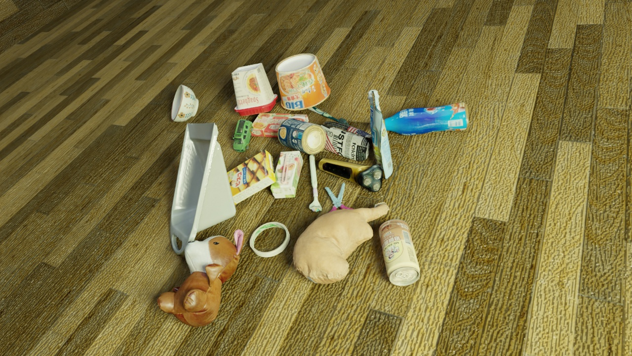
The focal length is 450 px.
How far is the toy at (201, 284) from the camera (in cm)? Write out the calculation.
Edge pixels: (238, 229), (186, 324)
True span ≈ 21.2 cm
Apparent span = √((238 − 186)² + (324 − 229)²) = 108 px
Depth = focal length × true span / apparent span = 450 × 21.2 / 108 = 88.3 cm
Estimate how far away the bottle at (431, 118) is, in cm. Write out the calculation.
Edge pixels: (385, 125), (467, 115)
True span ≈ 19.8 cm
Apparent span = √((467 − 385)² + (125 − 115)²) = 83 px
Depth = focal length × true span / apparent span = 450 × 19.8 / 83 = 107.3 cm
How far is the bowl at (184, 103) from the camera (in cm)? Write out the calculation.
Edge pixels: (181, 84), (181, 122)
True span ≈ 11.6 cm
Apparent span = 122 − 84 = 38 px
Depth = focal length × true span / apparent span = 450 × 11.6 / 38 = 137.4 cm
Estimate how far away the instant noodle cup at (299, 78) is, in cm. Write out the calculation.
Edge pixels: (297, 54), (306, 109)
True span ≈ 15.8 cm
Apparent span = √((306 − 297)² + (109 − 54)²) = 56 px
Depth = focal length × true span / apparent span = 450 × 15.8 / 56 = 127.0 cm
